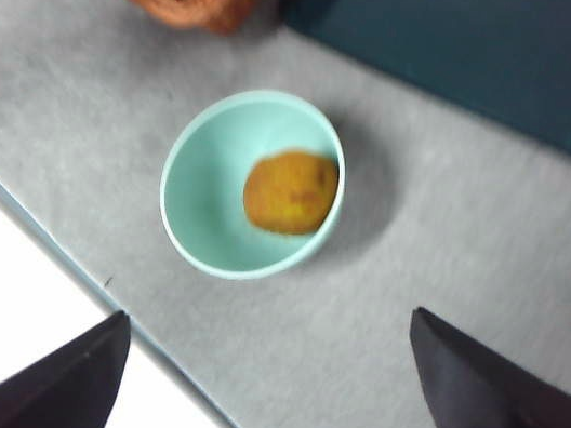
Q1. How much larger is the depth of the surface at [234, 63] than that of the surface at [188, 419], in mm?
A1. Something like 70 millimeters.

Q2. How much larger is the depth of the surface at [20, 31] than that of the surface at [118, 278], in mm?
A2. Something like 116 millimeters.

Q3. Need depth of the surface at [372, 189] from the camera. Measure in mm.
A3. Somewhere near 326 millimeters.

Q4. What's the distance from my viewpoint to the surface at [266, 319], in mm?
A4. Looks like 324 millimeters.

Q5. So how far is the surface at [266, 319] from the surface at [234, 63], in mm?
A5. 205 millimeters

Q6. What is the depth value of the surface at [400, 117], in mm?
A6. Roughly 333 millimeters from the viewpoint.

